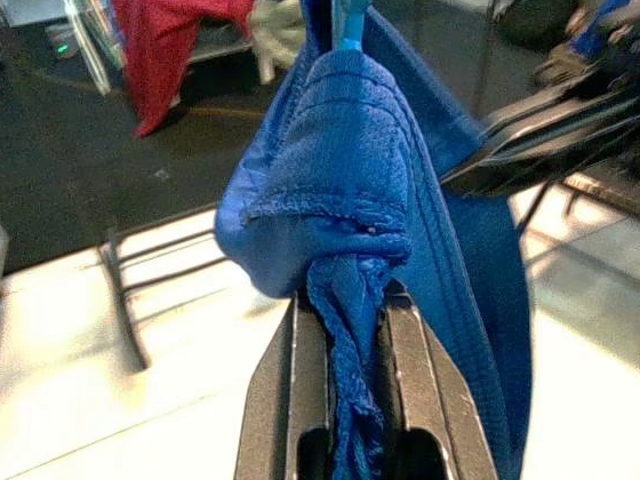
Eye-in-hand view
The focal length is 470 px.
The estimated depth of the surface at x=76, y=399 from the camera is 92.6 cm.
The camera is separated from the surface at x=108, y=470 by 84.0 cm.
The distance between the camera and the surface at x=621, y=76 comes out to 17.6 cm.
